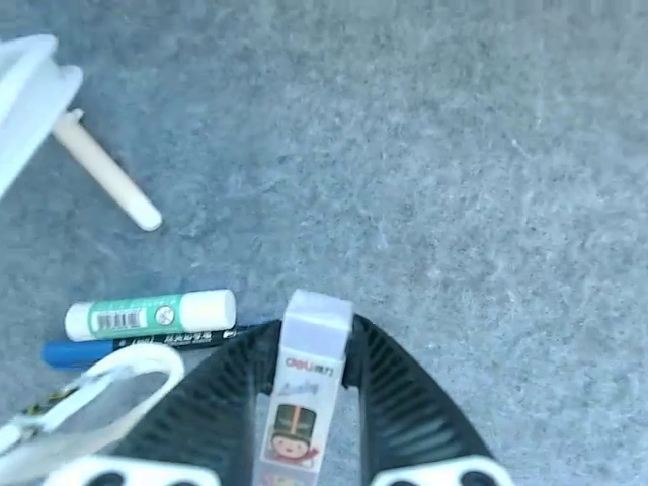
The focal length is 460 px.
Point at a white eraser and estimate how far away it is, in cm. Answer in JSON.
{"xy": [305, 380], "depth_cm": 12.1}
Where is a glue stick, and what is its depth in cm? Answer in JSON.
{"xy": [150, 315], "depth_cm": 22.2}
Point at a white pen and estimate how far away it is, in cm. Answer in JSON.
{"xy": [106, 170], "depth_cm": 21.7}
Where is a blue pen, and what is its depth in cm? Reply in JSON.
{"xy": [79, 353], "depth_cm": 23.4}
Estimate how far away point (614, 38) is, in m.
0.202
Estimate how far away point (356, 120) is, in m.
0.217
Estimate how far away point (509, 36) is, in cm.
20.6
